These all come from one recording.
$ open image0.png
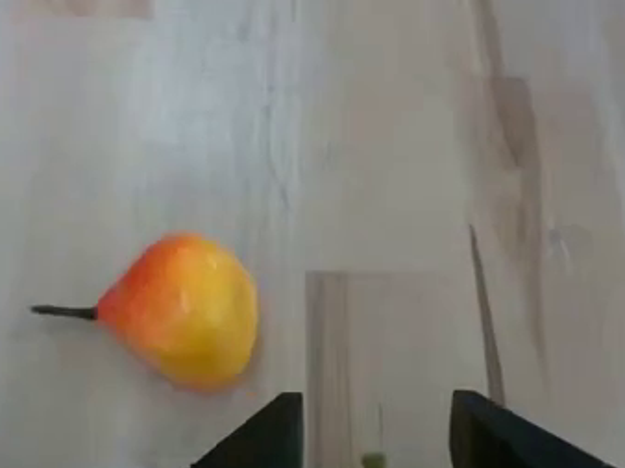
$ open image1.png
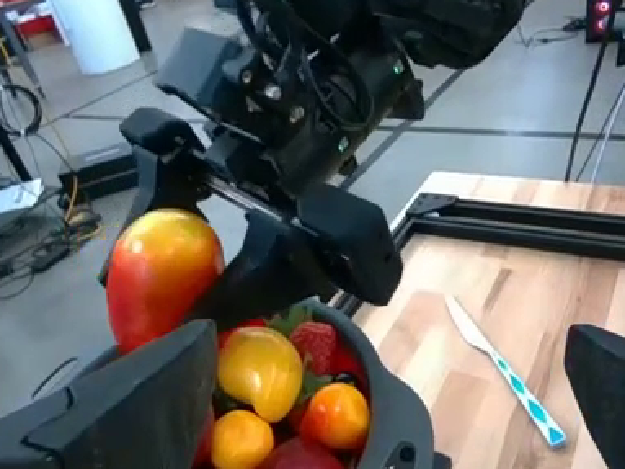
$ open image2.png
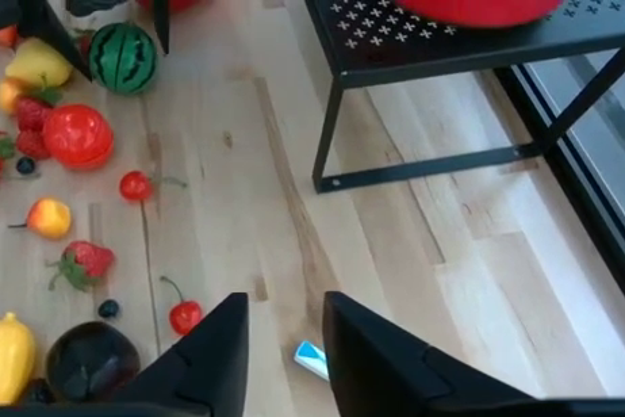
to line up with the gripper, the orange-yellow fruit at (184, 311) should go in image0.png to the right.
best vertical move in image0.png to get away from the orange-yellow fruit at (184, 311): down
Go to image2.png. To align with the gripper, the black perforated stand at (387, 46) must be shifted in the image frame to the left.
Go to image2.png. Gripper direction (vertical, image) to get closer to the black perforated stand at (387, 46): up.
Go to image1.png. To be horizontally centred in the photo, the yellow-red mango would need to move right.
